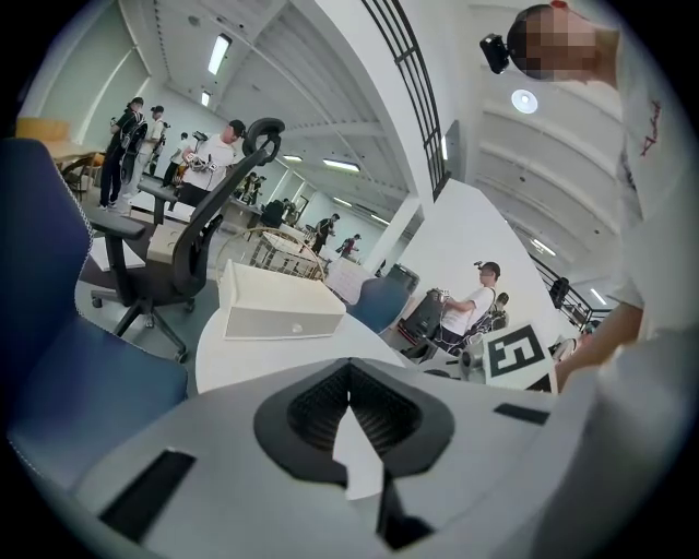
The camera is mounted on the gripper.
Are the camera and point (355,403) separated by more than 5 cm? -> yes
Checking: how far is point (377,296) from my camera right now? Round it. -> 1.32 m
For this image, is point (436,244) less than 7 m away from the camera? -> yes
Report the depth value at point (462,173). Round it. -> 4.13 m
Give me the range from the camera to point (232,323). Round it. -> 0.21 m
